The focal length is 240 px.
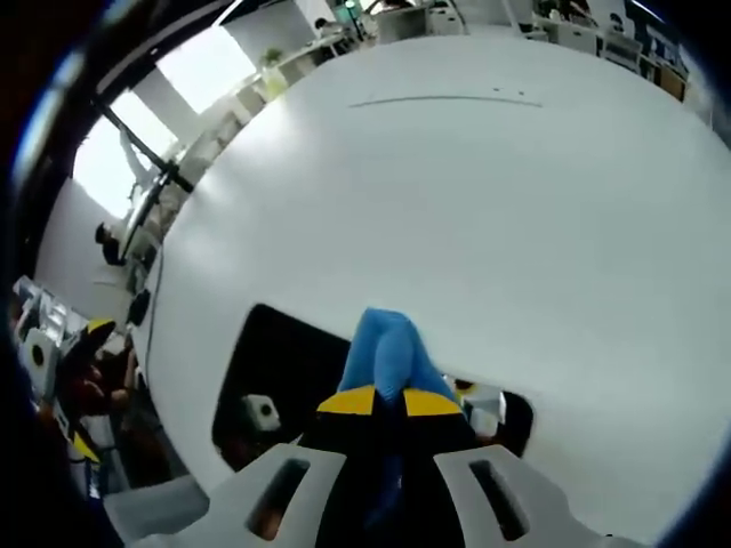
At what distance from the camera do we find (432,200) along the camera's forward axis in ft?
0.60

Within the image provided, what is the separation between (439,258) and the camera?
0.16 meters

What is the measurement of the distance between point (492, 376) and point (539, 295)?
58 millimetres

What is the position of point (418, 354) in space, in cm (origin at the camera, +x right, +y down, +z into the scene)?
(2.1, 3.9, 11.9)

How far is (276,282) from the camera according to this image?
0.20 meters

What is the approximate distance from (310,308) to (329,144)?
22.6cm

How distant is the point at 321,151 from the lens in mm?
278

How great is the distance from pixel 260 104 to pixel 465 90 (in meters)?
4.87

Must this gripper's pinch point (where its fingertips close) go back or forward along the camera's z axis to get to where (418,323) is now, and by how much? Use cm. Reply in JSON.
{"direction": "forward", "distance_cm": 1.9}

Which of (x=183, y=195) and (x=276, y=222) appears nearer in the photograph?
(x=276, y=222)

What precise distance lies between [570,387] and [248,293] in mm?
270

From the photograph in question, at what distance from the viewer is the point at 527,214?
0.488 ft

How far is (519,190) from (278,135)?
42.9 centimetres

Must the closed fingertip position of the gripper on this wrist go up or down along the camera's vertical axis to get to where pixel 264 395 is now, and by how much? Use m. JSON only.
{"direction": "down", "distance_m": 0.035}

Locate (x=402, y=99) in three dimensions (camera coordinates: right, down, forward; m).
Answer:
(0.036, -0.262, 0.279)

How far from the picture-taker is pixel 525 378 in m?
0.11

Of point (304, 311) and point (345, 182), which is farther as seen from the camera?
point (345, 182)

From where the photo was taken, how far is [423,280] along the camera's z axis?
157 mm

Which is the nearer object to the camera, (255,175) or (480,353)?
(480,353)

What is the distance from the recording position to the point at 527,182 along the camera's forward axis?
159mm

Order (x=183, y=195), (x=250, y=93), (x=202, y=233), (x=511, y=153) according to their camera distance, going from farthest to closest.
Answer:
(x=250, y=93) → (x=183, y=195) → (x=202, y=233) → (x=511, y=153)

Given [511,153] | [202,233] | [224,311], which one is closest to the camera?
[511,153]

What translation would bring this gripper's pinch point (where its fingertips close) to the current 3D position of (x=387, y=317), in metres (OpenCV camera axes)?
(-0.006, -0.034, 0.004)

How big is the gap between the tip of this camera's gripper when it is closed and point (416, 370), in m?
0.02

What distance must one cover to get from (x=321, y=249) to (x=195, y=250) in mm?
271

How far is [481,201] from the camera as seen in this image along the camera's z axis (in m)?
0.17

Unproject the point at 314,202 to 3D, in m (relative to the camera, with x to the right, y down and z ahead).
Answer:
(-0.065, -0.078, 0.232)
